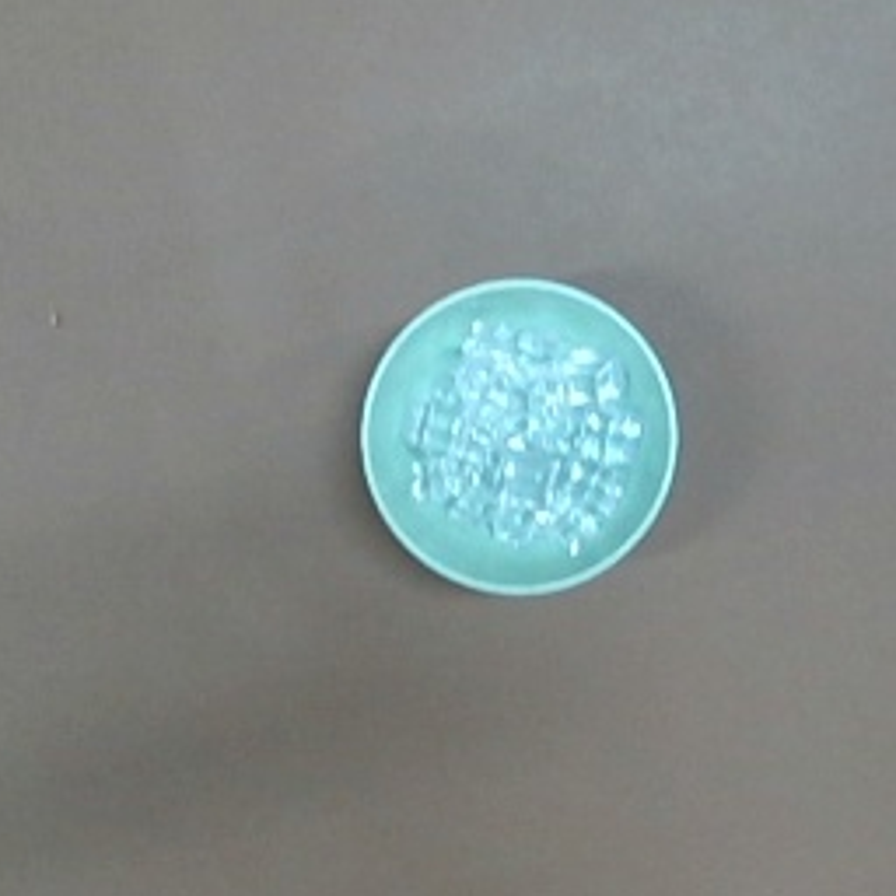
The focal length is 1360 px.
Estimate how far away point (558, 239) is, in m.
0.615
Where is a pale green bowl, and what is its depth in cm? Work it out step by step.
Location: (453, 547)
Edges: (362, 437), (677, 437)
Span in pixels = 677 - 362 = 315 px
Actual span ~ 13.7 cm
Distance from the camera = focal length * actual span / span in pixels = 1360 * 13.7 / 315 = 59.1 cm
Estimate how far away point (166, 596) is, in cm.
63.8
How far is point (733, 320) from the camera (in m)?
0.621
